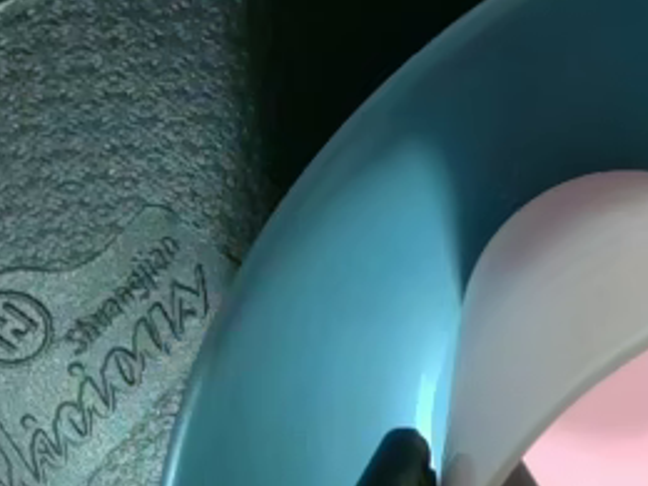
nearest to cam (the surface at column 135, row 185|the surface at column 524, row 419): the surface at column 524, row 419
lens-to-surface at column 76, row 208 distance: 0.15 meters
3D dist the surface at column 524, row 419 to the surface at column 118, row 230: 0.10 meters
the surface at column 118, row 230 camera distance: 0.15 meters
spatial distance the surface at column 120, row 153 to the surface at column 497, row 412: 0.09 meters
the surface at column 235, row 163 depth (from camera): 0.15 meters
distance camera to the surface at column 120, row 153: 0.15 meters
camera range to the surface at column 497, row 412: 0.08 meters
